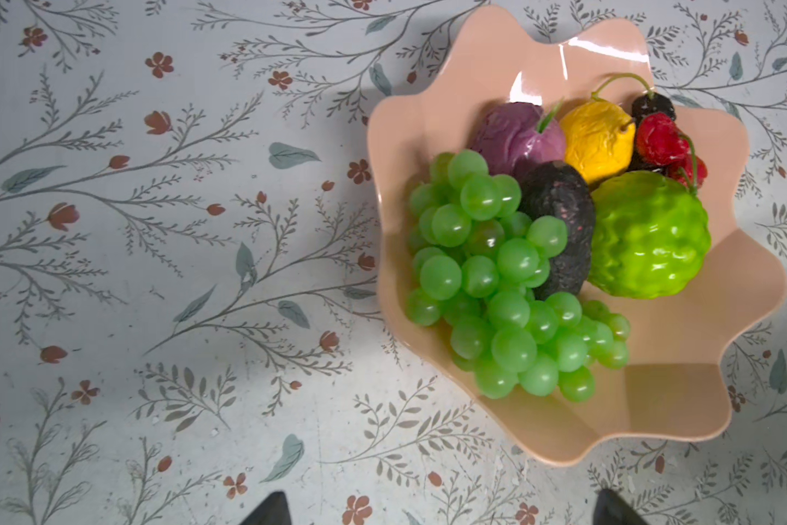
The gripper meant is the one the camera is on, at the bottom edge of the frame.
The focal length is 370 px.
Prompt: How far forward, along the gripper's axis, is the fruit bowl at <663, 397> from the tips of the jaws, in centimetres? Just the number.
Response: 10.2

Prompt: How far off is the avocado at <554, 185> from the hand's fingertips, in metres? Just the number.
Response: 0.145

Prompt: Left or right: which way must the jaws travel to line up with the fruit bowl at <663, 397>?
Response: right

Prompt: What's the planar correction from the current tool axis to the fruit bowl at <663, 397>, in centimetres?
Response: right 13.0; down 5.3

